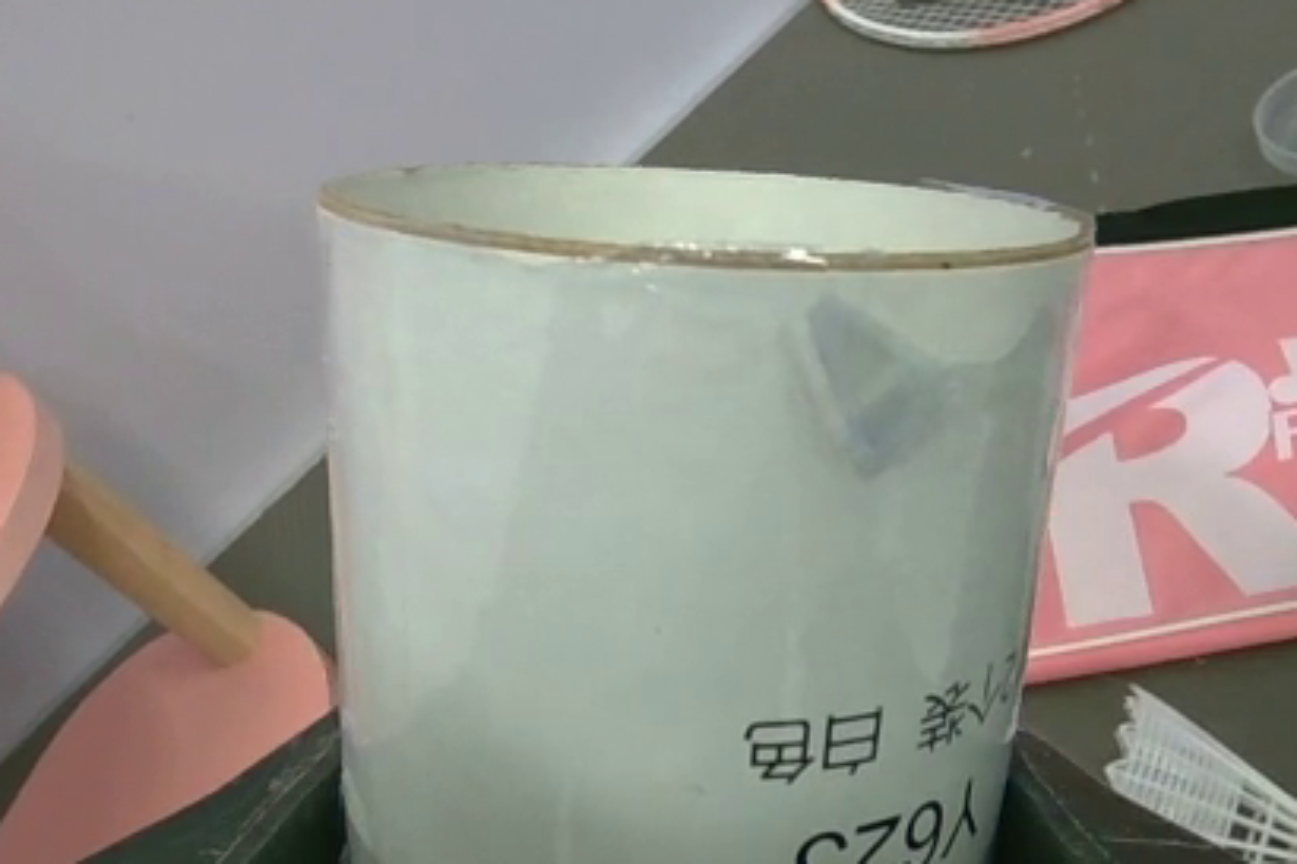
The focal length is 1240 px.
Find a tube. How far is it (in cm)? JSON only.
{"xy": [691, 599], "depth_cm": 8.0}
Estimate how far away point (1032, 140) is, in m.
0.583
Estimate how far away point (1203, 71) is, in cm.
56.0
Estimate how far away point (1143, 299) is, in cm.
47.5
